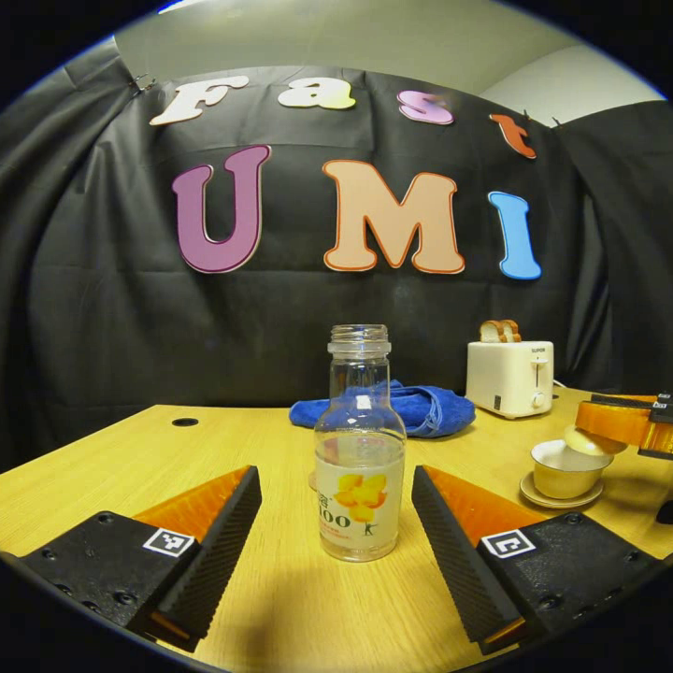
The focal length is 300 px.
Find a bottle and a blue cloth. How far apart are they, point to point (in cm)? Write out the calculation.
Bottle: at (358, 428), depth ~ 16.1 cm
Blue cloth: at (436, 412), depth ~ 41.7 cm
Offset in the image plane ~ 14.7 cm
Depth offset = 41.7 - 16.1 = 25.6 cm
Total distance = sqrt(offset in the image plane**2 + depth offset**2) = sqrt(14.7**2 + 25.6**2) = 29.5 cm
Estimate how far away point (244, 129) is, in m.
0.56
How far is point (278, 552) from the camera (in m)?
0.17
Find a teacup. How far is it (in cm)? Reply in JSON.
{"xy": [569, 470], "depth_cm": 17.8}
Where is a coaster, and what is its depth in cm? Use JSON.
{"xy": [552, 503], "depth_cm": 17.4}
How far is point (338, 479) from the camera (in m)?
0.16
